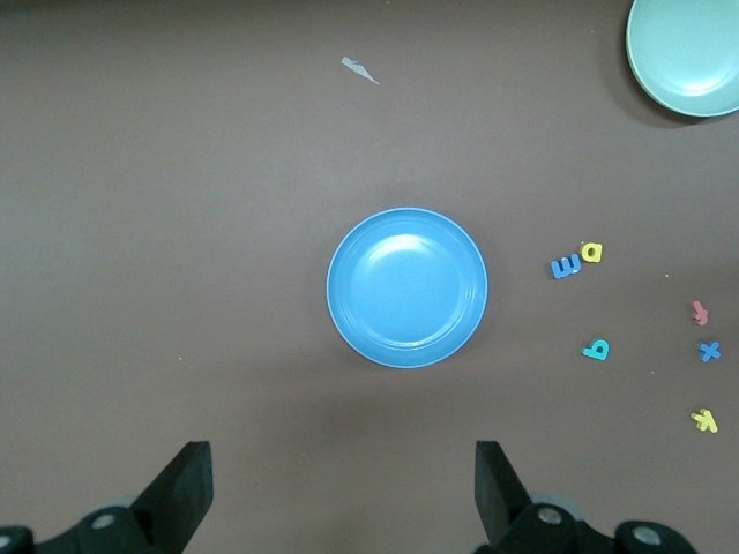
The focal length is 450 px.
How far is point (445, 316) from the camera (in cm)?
56.6
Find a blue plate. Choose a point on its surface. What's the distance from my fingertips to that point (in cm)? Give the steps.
Where the fingertips would meet: pixel (345, 451), depth ~ 16.4 cm
Blue plate: pixel (407, 283), depth ~ 56.4 cm
Ahead = object depth - fingertip depth = 56.4 - 16.4 = 40.0 cm
Right of the fingertips ~ 5.3 cm
Down from the fingertips ~ -6.0 cm
Distance = sqrt(ahead**2 + right**2 + down**2) = sqrt(40.0**2 + 5.3**2 + (-6.0)**2) = 40.8 cm
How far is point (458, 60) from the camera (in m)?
0.556
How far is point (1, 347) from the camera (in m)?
0.567
